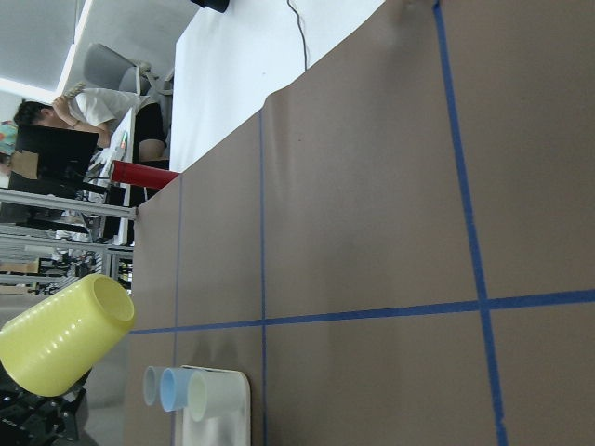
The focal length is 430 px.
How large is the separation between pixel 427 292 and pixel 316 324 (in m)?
0.196

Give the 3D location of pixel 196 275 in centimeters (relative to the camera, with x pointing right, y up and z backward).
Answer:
(-23.1, -12.2, -97.2)

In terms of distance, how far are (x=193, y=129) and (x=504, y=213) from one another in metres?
1.160

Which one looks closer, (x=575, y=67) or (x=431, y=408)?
(x=575, y=67)

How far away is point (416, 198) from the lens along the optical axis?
1.613 ft

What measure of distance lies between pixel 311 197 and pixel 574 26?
0.381 m

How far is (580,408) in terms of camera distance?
0.334 meters

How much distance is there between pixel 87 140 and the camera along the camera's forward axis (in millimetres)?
2022

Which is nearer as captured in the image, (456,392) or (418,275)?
(456,392)

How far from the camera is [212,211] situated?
3.103ft

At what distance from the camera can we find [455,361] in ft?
1.399

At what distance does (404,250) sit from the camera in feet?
1.627

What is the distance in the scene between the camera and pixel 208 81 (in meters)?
1.342

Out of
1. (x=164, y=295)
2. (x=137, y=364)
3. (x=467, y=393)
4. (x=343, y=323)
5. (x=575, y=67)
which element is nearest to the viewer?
(x=575, y=67)

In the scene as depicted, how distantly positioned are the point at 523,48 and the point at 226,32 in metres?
1.042

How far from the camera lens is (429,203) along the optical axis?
47.8 cm

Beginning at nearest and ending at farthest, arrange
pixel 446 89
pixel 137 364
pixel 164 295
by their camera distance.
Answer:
pixel 446 89 < pixel 164 295 < pixel 137 364

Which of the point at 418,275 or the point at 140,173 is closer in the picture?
the point at 418,275

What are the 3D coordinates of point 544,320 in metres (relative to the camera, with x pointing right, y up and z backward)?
(0.208, -0.084, -0.364)

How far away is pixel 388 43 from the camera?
22.18 inches

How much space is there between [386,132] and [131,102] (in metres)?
2.405

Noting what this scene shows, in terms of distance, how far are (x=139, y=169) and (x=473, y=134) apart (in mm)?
1086

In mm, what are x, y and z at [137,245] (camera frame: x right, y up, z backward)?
(-524, -78, -1395)
